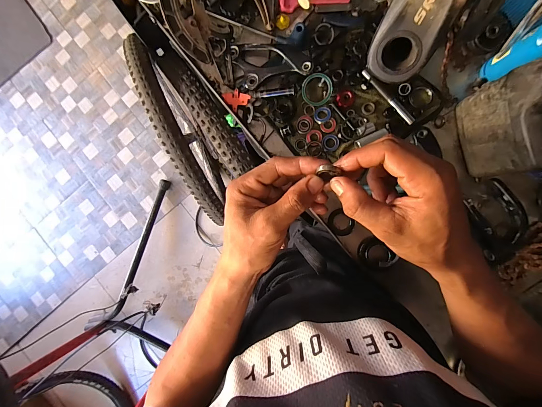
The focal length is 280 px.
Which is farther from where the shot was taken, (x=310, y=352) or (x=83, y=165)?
(x=83, y=165)

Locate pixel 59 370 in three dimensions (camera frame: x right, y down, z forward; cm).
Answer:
(-93.8, 74.0, 123.5)

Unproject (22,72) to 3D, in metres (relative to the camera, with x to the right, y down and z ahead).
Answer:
(-1.250, -0.657, 1.413)

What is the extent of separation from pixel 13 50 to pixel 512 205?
2.097 m

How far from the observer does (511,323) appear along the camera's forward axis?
0.848ft

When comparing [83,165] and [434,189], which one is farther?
[83,165]

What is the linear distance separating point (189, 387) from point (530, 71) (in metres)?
0.533

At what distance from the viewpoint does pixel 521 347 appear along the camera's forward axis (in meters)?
0.264

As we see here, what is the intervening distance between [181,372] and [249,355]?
0.082 meters

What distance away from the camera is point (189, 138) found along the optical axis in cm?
95.8

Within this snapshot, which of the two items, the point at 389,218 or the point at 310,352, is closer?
the point at 389,218

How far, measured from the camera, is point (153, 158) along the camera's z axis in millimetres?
1393

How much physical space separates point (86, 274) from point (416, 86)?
1617 millimetres

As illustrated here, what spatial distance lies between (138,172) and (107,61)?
1.854ft

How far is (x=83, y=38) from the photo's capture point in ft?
4.583

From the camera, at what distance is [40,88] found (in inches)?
55.86

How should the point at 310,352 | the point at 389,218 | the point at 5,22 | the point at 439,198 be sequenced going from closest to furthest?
the point at 439,198, the point at 389,218, the point at 310,352, the point at 5,22

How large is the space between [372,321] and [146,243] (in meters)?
1.294

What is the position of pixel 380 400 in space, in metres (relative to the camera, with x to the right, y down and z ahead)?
(0.080, 0.143, 0.202)

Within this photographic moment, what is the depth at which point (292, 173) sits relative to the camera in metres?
0.262

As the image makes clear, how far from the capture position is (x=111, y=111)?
1.401m

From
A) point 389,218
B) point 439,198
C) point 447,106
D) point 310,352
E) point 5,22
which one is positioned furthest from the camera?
point 5,22

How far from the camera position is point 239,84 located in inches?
19.84
